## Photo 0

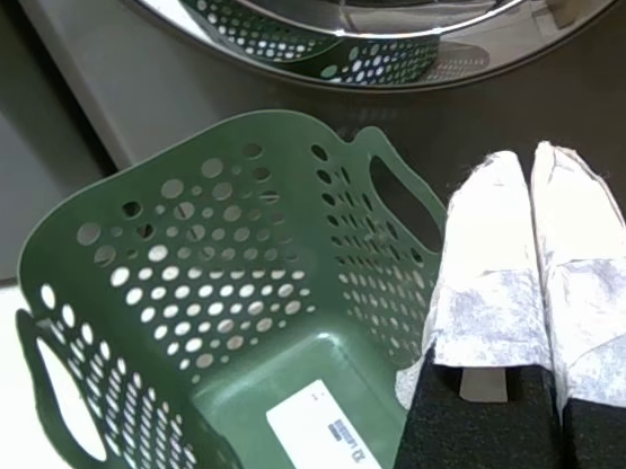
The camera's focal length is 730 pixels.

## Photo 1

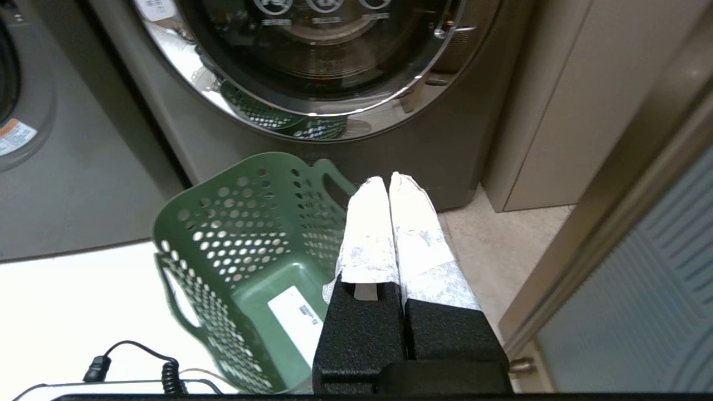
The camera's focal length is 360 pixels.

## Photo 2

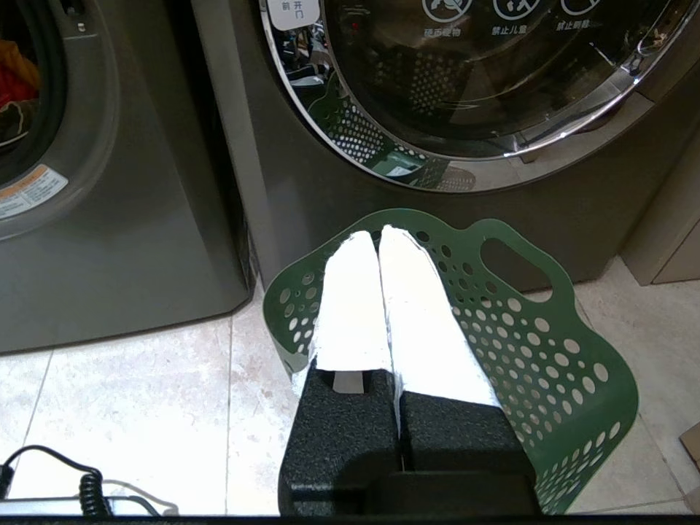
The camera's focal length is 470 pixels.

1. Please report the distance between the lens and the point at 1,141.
25.7 inches
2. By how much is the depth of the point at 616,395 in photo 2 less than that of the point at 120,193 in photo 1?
10.6 inches
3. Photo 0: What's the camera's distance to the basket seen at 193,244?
28.1 inches
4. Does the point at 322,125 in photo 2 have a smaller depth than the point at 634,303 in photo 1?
no
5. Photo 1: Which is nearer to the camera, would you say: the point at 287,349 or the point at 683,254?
the point at 683,254
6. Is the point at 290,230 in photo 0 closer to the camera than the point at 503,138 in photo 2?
no
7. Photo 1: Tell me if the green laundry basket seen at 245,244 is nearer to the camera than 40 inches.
yes
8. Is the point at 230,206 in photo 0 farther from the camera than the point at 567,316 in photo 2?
yes
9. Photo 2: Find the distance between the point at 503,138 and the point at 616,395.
12.6 inches
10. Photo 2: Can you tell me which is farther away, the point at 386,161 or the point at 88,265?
the point at 88,265
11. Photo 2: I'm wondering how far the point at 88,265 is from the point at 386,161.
18.3 inches
